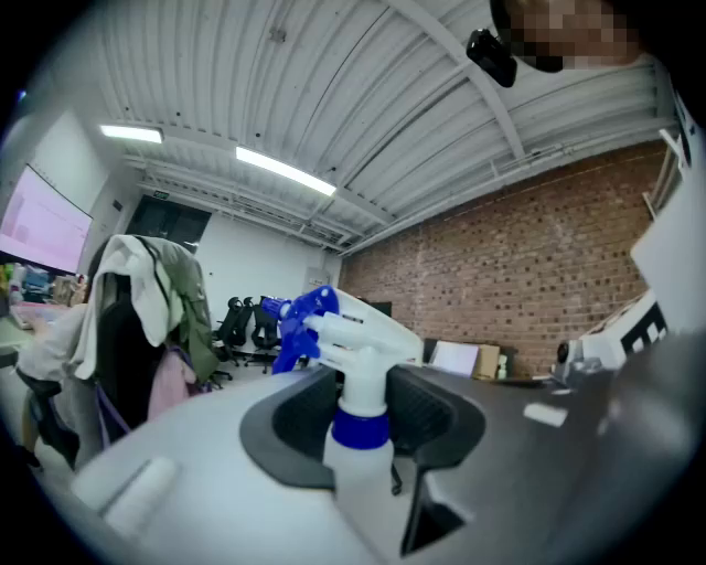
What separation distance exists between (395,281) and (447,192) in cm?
126.3

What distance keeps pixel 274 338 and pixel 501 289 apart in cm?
275.4

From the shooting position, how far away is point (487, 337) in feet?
3.564

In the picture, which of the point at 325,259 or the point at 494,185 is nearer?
the point at 494,185

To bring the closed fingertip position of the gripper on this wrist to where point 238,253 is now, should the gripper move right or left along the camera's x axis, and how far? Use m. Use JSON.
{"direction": "left", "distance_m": 1.964}

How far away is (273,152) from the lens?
146.7 centimetres

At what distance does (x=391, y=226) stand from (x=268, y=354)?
287.3cm

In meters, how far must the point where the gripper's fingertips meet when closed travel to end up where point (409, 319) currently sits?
1.803

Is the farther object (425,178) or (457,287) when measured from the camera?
(425,178)

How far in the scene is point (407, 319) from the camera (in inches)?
70.55

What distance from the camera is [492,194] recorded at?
124.6 cm

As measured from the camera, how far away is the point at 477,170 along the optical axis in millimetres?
1366

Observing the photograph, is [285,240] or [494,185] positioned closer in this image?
[494,185]

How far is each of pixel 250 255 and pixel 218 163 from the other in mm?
1503

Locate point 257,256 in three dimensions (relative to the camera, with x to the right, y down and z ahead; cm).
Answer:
(-168.5, -44.0, 263.2)

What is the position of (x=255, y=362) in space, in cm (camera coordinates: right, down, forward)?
(-160.5, 130.3, 230.4)

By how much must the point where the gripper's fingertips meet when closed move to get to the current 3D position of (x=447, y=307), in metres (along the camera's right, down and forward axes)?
(0.866, 0.187, 1.340)

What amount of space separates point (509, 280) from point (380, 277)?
5.178ft

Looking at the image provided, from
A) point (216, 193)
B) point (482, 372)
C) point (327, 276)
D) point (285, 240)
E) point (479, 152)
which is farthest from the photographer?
point (327, 276)

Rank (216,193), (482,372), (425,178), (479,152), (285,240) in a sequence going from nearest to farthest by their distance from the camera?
(482,372) → (479,152) → (425,178) → (216,193) → (285,240)

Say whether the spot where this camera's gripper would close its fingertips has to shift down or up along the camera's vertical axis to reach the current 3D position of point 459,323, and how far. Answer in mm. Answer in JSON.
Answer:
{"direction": "down", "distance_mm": 319}

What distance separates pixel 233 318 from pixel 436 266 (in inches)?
90.87

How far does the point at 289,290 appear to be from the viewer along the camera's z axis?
2888mm

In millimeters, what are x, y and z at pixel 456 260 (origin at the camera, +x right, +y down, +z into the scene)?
(990, -205, 1479)

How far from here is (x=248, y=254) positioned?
100.31 inches

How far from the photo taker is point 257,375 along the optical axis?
189.4 cm

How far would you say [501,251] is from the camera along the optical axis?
1.133 metres
